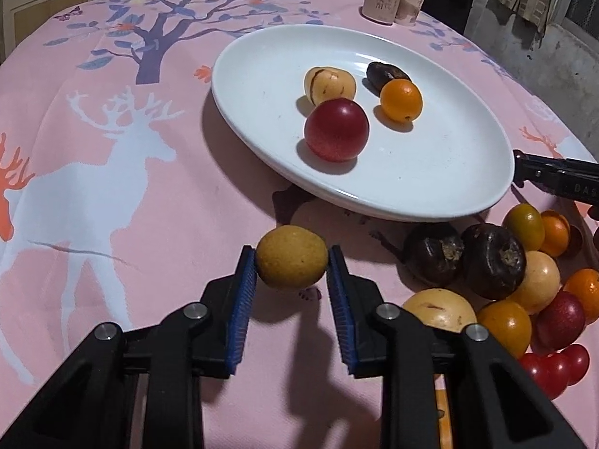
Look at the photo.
Does moving the dark fruit at 495,259 a short way to the left in the image take it farther from the yellow fruit at 290,259?
no
Would the dark fruit at 495,259 need a longer hook than the paper cup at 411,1 to pull it in to the camera?
no
With two side-by-side cameras at this spot, which would have the smaller pixel offset between views: the yellow fruit at 290,259 or the paper cup?
the paper cup
For the dark fruit at 495,259 to have a smaller x coordinate than the yellow fruit at 290,259, which way must the x-axis increase across the image: left or right?
left
If we cropped this photo down to only its left half, would the paper cup still be in it?
no
In a per-half count of items, which half's total, left or right, does the paper cup add to?
right
